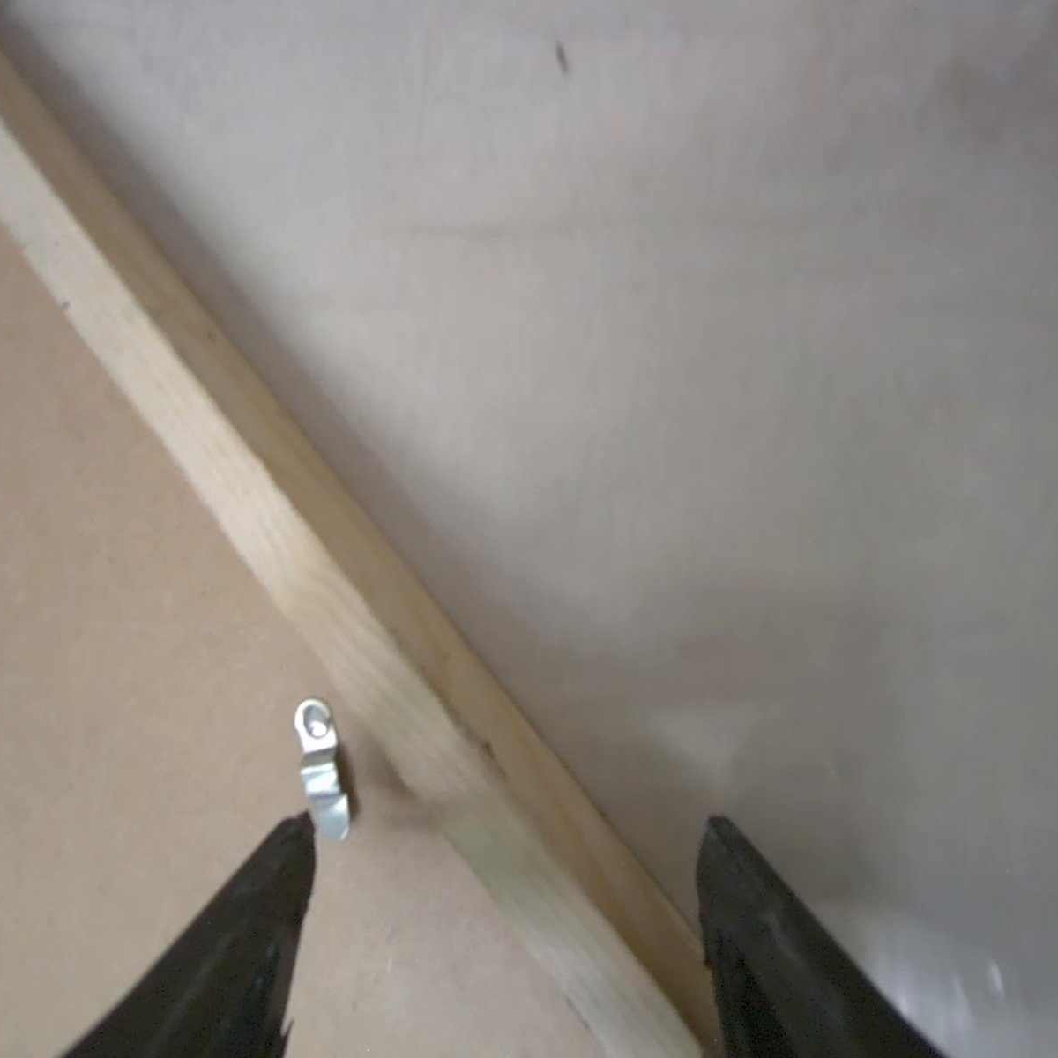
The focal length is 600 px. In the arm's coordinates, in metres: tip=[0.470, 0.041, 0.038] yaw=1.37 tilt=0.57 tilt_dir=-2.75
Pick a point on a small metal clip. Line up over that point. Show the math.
Small metal clip: pixel (315, 725)
Spot straight below the gripper: (500, 859)
Gap right in the image ~ -0.047 m
Gap up in the image ~ 0.011 m
Image right, in the arm's axes = (cos(yaw), sin(yaw)) = (cos(1.37), sin(1.37)) = (0.199, 0.980)
Image up, in the arm's axes = (-sin(yaw), cos(yaw)) = (-0.980, 0.199)
Move = gap right * image right + gap up * image up = -0.047 * (0.199, 0.980) + 0.011 * (-0.980, 0.199) = (-0.020, -0.044) m
New position = tip + move = (0.470, 0.041) + (-0.020, -0.044) = (0.450, -0.003) m
Distance to move = sqrt((-0.020)**2 + (-0.044)**2) = 0.048 m
Lined up to begin with (within 0.02 m)? 0.048 >= 0.02, so no
